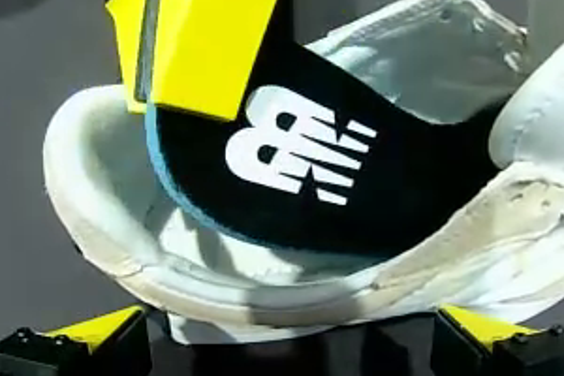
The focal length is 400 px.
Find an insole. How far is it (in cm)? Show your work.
Location: (322, 170)
Edges: (290, 247), (343, 71)
Span in the image = sqrt((343 - 290)^2 + (247 - 71)^2) = 184 px
Actual span ≈ 5.2 cm
Distance from the camera = focal length * actual span / span in the image = 400 * 5.2 / 184 = 11.3 cm
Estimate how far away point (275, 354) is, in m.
0.17
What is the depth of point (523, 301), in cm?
13.8
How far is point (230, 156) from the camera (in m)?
0.09
